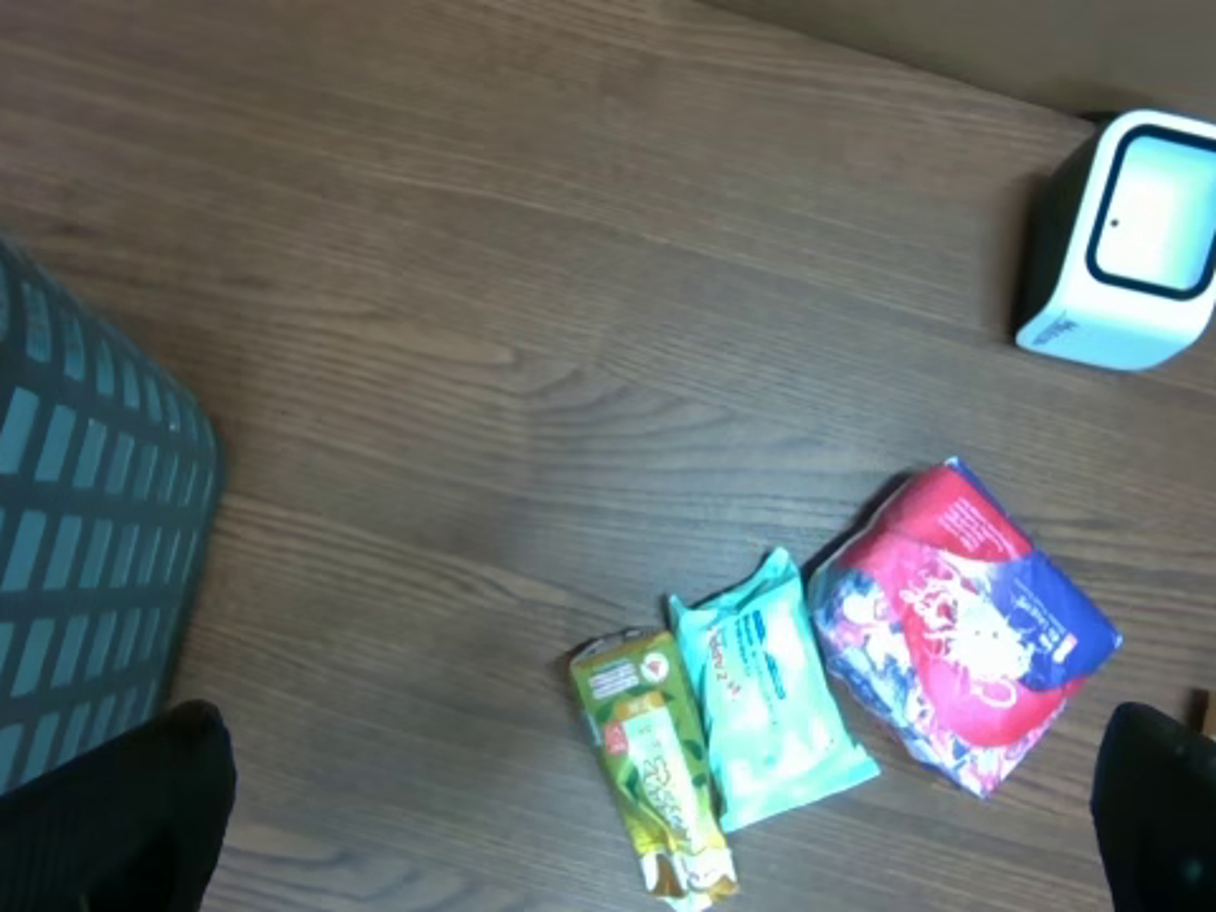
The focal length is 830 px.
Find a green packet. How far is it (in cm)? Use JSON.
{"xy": [632, 682], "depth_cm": 41.4}
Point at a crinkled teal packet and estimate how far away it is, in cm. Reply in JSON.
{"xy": [789, 758], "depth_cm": 43.1}
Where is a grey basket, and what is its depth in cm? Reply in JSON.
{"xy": [29, 459], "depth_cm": 25.2}
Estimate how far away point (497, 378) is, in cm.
47.7
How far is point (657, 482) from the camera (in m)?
0.475
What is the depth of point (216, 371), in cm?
46.5
